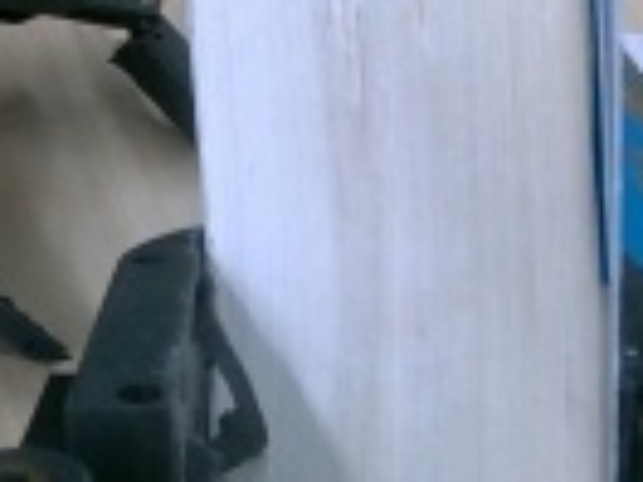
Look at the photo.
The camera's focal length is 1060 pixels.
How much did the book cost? Can't tell from the photo.
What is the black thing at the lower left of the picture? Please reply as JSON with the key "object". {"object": "black gripper part"}
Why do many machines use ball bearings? They reduce friction between moving parts so that shafts and wheels turn smoothly.
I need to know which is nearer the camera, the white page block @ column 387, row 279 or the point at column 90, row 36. white page block @ column 387, row 279
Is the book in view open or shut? It looks shut, with its pages pressed together.
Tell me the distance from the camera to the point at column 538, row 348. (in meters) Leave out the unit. 0.084
